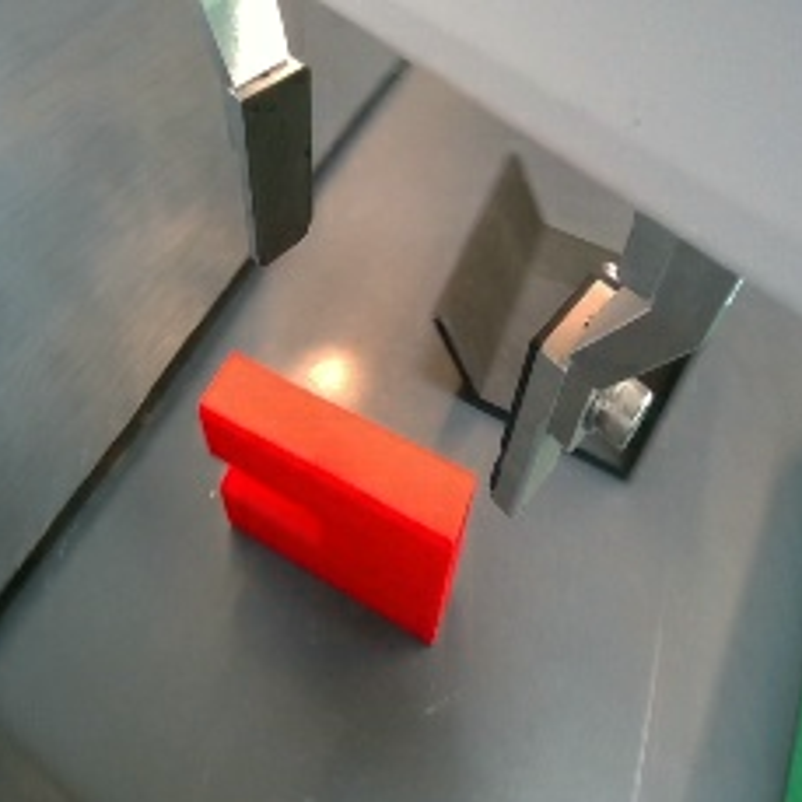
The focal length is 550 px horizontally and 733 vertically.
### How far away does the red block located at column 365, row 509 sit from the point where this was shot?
18.9 centimetres

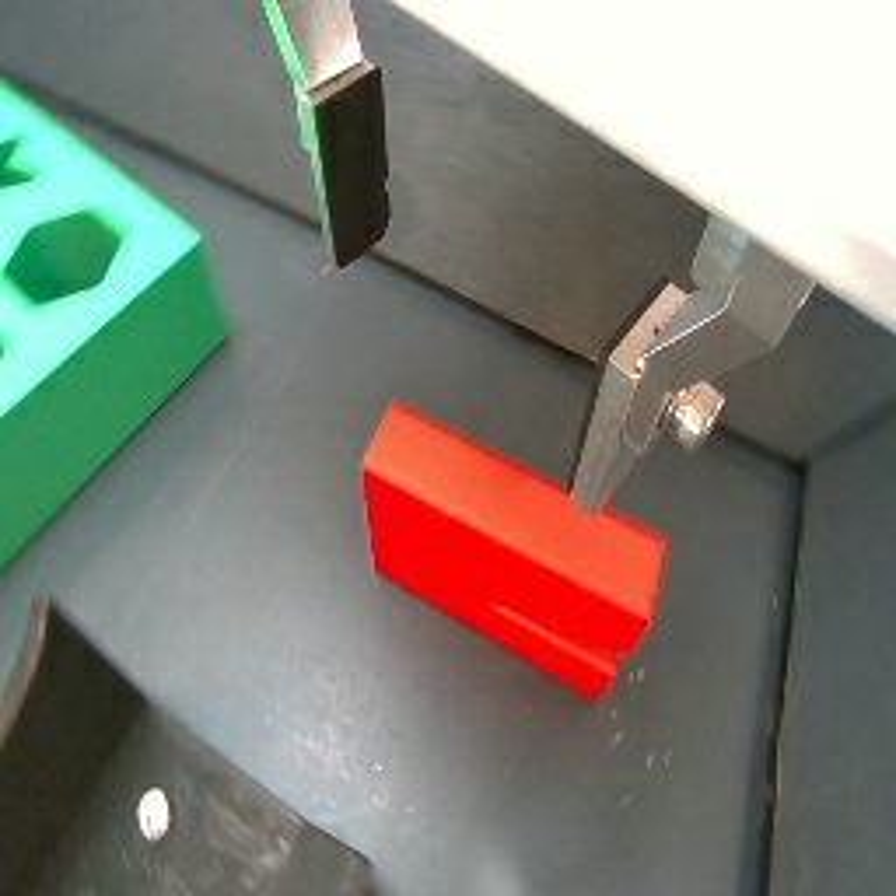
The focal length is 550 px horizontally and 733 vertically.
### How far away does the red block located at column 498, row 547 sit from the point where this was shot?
18.0 centimetres

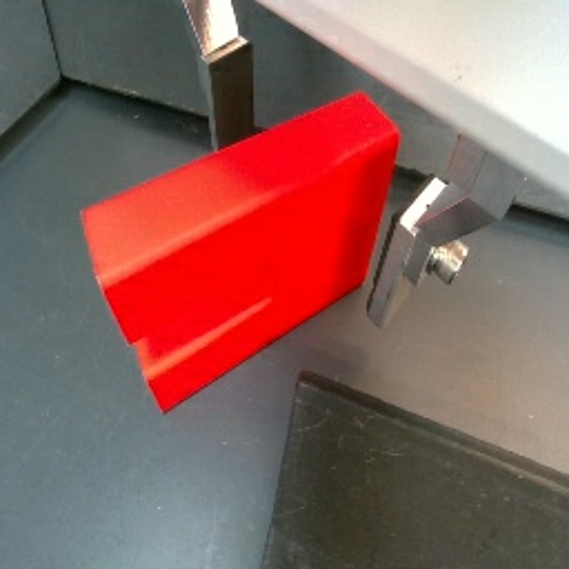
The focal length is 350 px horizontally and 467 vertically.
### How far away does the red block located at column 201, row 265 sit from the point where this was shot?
10.2 centimetres

